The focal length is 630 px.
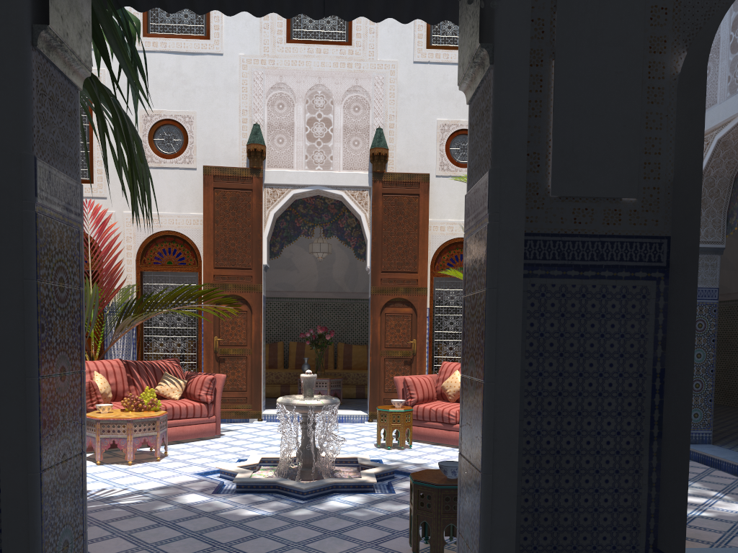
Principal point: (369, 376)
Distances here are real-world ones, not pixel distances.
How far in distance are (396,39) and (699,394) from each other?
440cm

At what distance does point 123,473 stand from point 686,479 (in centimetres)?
336

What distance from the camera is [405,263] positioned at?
6354 millimetres

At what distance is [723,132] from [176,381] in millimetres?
4567

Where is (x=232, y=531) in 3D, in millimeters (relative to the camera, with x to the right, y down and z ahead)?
(-615, 702, 2845)

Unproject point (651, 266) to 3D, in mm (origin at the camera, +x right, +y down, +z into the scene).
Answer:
(828, -321, 1853)

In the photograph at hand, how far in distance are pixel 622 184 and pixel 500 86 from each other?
1.77ft

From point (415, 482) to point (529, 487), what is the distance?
0.71m

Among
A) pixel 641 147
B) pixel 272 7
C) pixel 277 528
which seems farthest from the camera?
pixel 277 528

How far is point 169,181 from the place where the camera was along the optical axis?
245 inches

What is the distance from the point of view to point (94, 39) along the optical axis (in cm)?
200

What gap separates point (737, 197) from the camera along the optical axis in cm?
462

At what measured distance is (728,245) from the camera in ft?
26.1

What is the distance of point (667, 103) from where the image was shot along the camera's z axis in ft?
5.99

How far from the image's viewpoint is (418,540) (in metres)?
2.52

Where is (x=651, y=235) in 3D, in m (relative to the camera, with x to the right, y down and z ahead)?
(0.83, -0.41, 1.85)

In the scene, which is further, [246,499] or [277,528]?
[246,499]

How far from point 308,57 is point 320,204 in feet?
4.58

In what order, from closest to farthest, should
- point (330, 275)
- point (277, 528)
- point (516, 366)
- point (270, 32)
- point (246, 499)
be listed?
point (516, 366), point (277, 528), point (246, 499), point (270, 32), point (330, 275)

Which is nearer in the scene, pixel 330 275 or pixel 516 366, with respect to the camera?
pixel 516 366

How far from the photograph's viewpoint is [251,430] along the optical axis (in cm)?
588

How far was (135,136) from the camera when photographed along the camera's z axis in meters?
2.16

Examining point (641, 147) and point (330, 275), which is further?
point (330, 275)
